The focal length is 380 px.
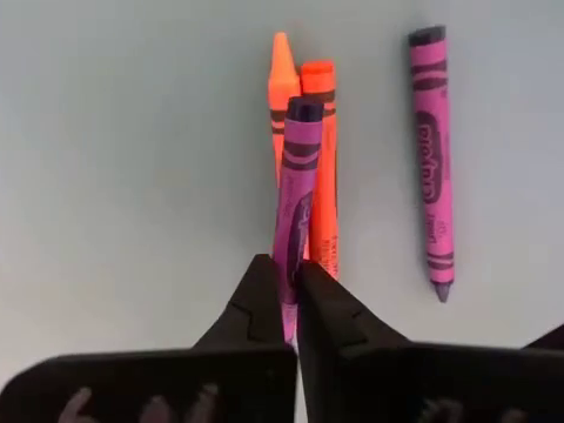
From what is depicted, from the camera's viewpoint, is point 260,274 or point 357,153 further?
point 357,153

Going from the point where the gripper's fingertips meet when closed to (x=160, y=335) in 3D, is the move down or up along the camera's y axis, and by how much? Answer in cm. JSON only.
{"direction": "down", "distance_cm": 2.5}

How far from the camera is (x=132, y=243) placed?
4.46 inches

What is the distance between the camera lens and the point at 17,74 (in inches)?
3.50

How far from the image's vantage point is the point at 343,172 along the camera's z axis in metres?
0.11

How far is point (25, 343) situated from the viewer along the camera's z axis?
0.406 ft

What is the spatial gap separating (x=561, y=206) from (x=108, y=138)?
0.459 ft

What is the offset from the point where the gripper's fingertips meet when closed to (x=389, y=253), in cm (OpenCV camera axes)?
(3.3, -0.5, 1.8)

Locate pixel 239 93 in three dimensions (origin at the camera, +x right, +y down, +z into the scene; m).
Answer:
(-0.011, -0.031, 0.099)

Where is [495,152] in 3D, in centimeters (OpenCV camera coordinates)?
(6.2, -1.7, 11.7)

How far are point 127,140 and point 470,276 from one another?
0.393 ft

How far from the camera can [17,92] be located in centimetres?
9.1

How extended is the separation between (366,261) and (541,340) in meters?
0.08

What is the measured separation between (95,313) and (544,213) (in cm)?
15.0

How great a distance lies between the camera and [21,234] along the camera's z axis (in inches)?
4.21

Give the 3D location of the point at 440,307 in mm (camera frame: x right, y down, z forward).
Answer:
(56, 34, 140)

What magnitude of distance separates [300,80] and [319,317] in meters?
0.06

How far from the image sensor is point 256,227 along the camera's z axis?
0.12 metres

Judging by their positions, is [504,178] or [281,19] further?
[504,178]

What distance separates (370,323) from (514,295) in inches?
3.89

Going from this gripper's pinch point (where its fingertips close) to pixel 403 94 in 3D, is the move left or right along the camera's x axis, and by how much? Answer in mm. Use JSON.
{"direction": "right", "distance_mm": 31}

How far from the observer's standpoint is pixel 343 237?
123 mm

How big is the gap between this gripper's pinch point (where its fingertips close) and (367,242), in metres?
0.03

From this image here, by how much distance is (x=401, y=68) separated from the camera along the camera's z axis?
103 millimetres
